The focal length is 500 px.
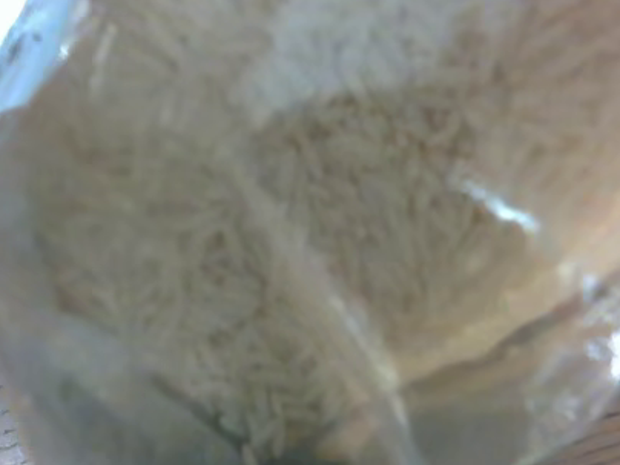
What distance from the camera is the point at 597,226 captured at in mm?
108

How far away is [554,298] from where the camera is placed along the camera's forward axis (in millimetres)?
109

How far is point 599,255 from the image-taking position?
0.110 meters

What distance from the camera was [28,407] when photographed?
10.2 centimetres

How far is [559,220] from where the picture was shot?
107mm

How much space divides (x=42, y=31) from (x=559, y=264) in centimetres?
11.2

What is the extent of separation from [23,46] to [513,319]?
110 millimetres

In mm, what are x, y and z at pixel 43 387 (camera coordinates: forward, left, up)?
(100, 55, -32)

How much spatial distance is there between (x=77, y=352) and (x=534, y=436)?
10.3 cm

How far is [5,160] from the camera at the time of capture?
8.9 cm

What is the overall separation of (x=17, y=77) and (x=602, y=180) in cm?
11.6

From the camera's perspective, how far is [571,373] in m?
0.114

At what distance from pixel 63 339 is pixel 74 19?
0.199ft

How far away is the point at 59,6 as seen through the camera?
0.086 m

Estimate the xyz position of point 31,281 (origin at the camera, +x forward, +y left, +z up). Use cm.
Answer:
(9.4, 5.4, -1.0)

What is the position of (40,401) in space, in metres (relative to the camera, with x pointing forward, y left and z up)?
(0.101, 0.057, -0.036)

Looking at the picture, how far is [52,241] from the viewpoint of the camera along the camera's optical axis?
92 millimetres
